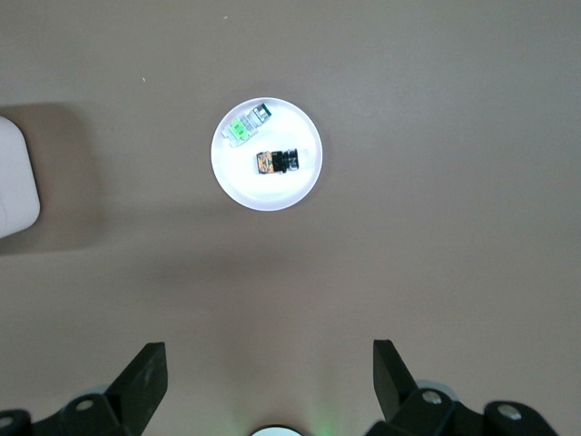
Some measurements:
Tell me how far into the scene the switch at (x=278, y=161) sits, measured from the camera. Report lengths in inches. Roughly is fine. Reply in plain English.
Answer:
As far as I can tell, the switch at (x=278, y=161) is 23 inches from the camera.
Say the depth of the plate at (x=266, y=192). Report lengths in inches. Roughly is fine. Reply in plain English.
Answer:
The z-distance from the camera to the plate at (x=266, y=192) is 24 inches.
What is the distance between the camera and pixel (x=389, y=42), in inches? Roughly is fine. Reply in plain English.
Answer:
Looking through the camera, pixel (x=389, y=42) is about 22 inches away.
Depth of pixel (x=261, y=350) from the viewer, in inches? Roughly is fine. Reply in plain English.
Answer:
The range from the camera to pixel (x=261, y=350) is 26 inches.
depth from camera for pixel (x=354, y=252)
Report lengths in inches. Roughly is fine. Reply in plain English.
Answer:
Pixel (x=354, y=252) has a depth from the camera of 25 inches.
